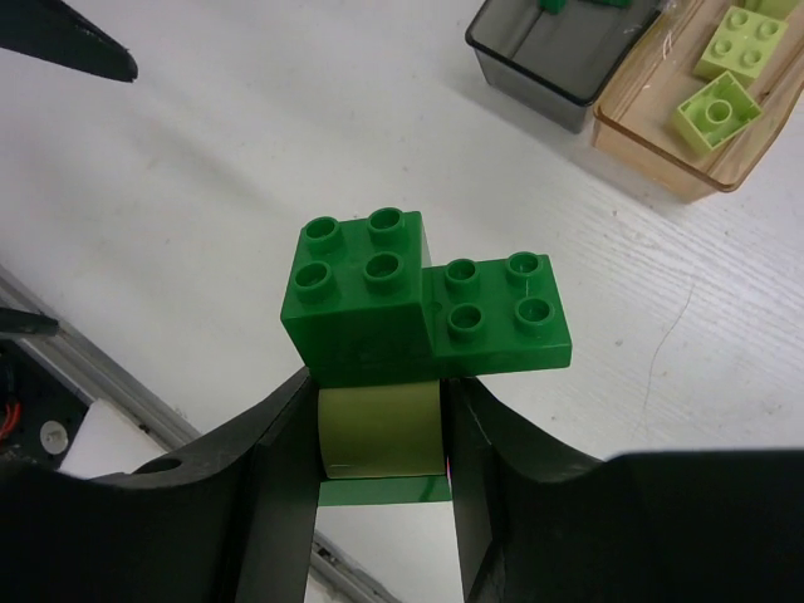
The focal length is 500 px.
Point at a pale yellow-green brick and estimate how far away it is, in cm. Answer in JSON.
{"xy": [378, 446], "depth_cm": 12.6}
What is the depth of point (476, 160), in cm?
33.3
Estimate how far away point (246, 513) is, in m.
0.069
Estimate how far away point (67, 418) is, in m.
0.429
